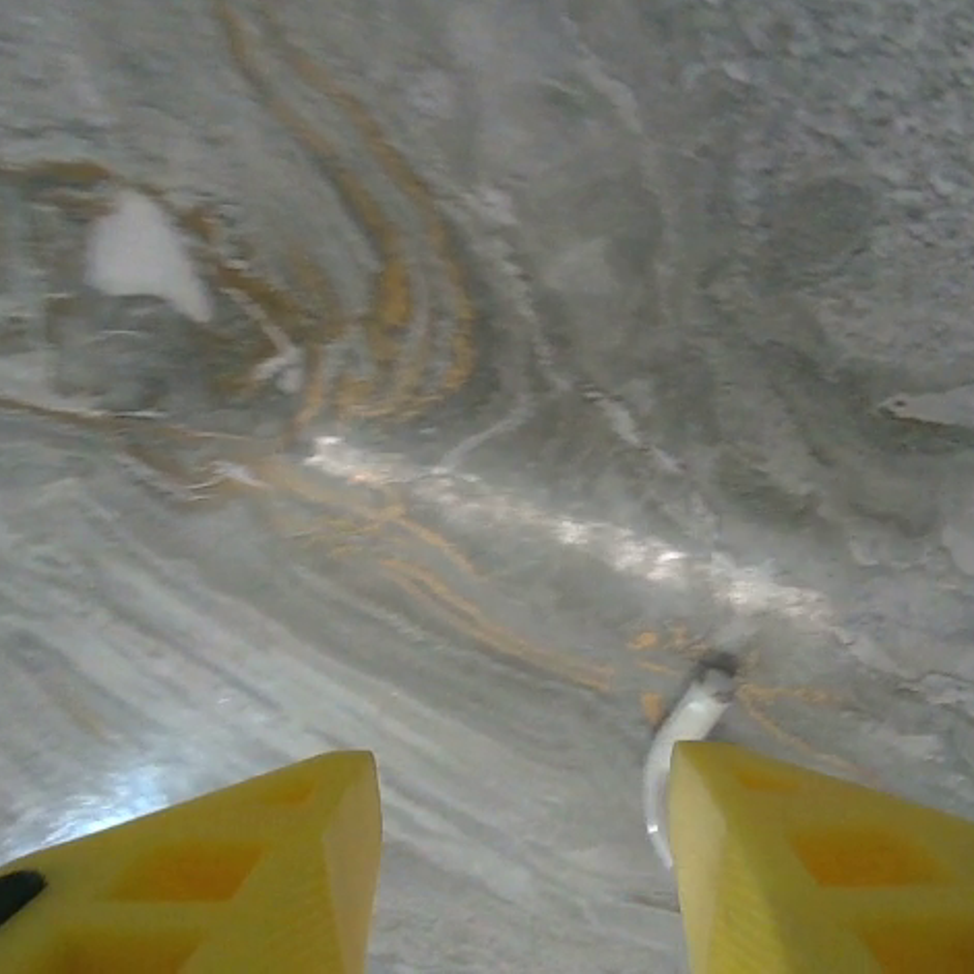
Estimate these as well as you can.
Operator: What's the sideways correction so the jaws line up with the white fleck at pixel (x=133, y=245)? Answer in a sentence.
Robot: To line the gripper up with the white fleck at pixel (x=133, y=245), it needs to move 60 millimeters to the left.
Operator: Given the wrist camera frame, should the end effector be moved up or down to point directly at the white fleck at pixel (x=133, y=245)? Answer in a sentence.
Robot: To be aimed dead at the white fleck at pixel (x=133, y=245), I should move in my camera view up.
